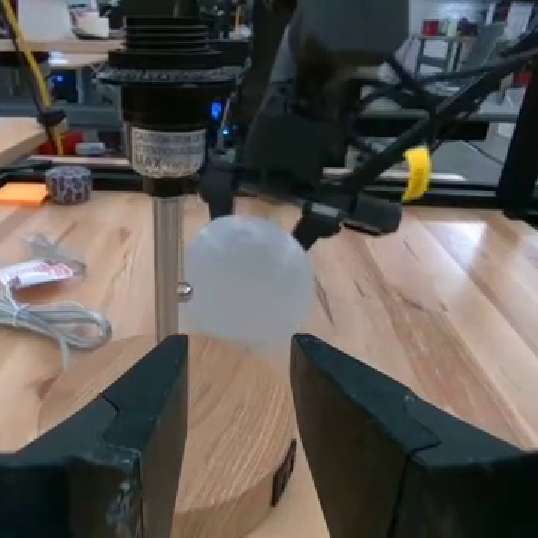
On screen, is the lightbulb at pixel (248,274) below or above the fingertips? above
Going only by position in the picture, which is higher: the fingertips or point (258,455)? the fingertips
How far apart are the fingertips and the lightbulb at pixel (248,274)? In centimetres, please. 22.9
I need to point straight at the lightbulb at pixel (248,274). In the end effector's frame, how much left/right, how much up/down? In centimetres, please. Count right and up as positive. (2.2, -6.0)
